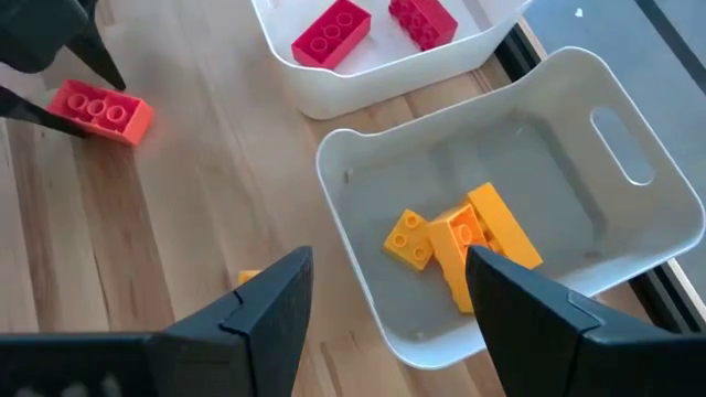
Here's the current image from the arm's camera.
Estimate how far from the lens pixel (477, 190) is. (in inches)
Approx. 9.8 inches

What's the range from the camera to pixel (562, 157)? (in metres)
Approx. 0.281 metres

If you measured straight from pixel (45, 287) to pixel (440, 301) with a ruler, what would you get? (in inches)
Approx. 11.2 inches

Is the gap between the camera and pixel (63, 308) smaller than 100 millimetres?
No

